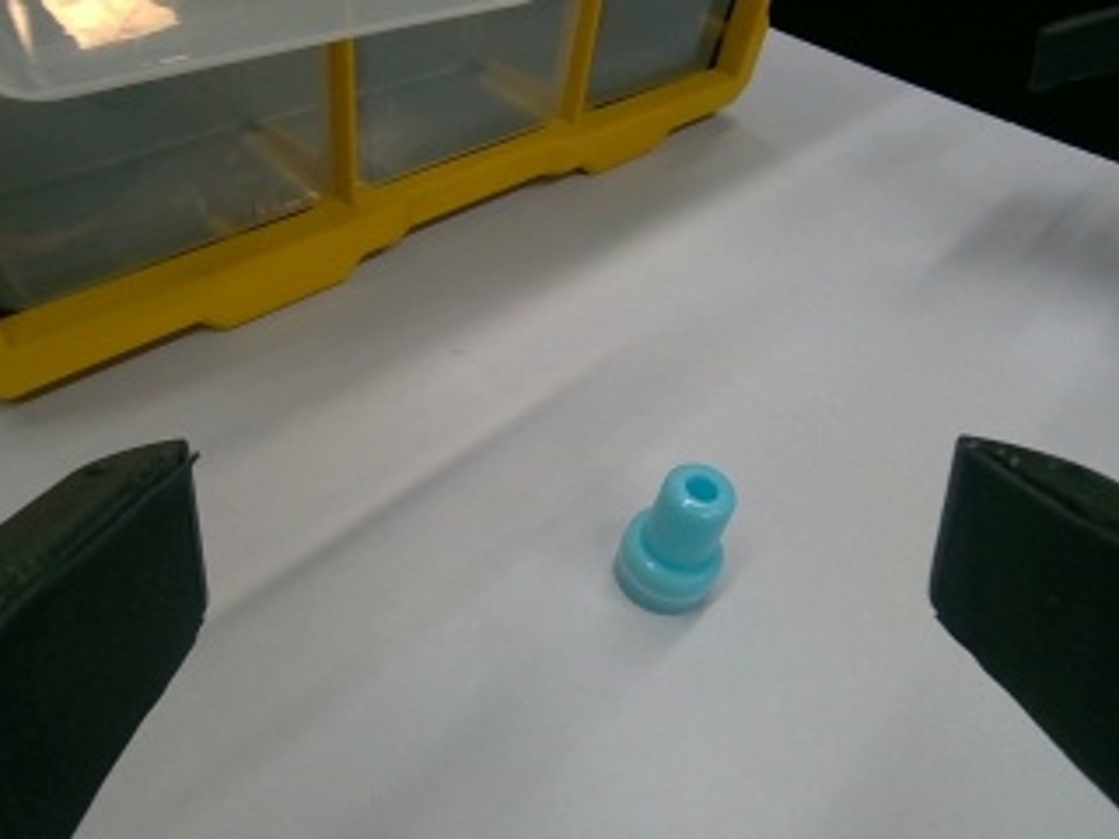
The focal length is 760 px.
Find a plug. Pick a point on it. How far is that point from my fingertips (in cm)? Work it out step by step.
Where the fingertips would meet: pixel (551, 470), depth: about 11.4 cm
Plug: pixel (680, 540), depth: about 18.4 cm
Forward = object depth - fingertip depth = 18.4 - 11.4 = 7.0 cm
Right of the fingertips: about 3.7 cm
Down from the fingertips: about 2.2 cm
Distance = sqrt(forward^2 + right^2 + down^2) = sqrt(7.0^2 + 3.7^2 + 2.2^2) = 8.2 cm
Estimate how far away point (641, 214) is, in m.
0.335
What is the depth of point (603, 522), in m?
0.216
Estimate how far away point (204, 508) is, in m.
0.205
